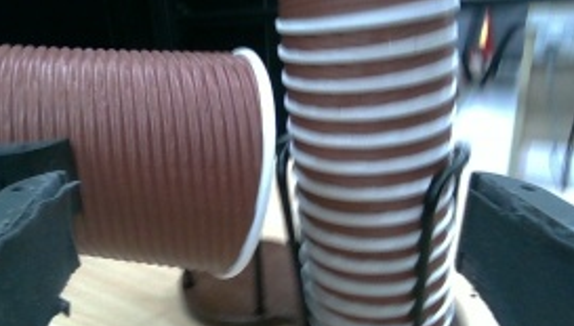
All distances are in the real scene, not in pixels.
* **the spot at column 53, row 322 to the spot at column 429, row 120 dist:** 0.302 metres
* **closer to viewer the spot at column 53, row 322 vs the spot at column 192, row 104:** The spot at column 192, row 104
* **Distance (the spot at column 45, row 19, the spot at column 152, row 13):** 0.337 metres
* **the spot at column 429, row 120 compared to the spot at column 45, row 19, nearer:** The spot at column 429, row 120
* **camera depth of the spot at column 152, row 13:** 1.332 metres
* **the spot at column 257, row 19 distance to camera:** 1.380 metres
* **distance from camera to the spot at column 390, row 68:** 0.210 metres
